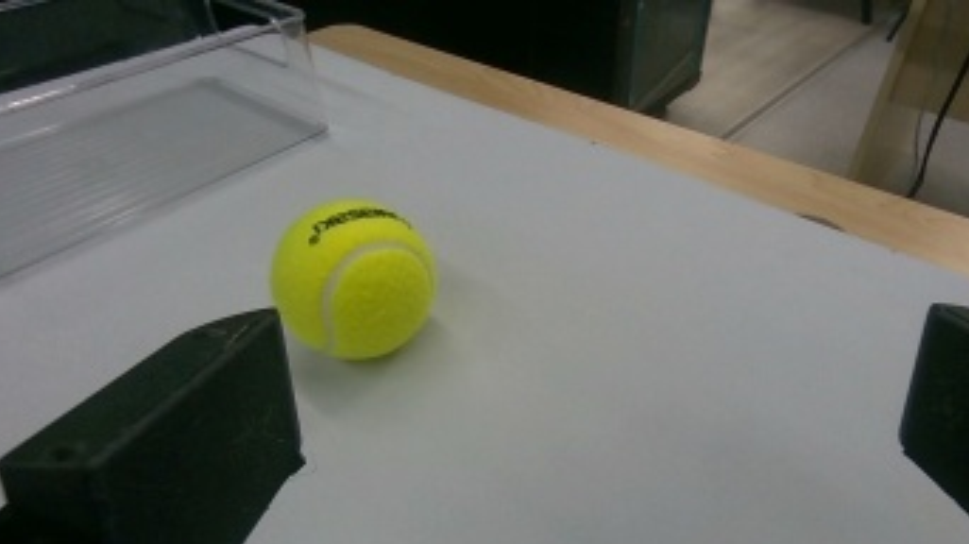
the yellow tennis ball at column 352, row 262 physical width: 6.3 centimetres.
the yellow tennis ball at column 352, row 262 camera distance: 23.4 centimetres.
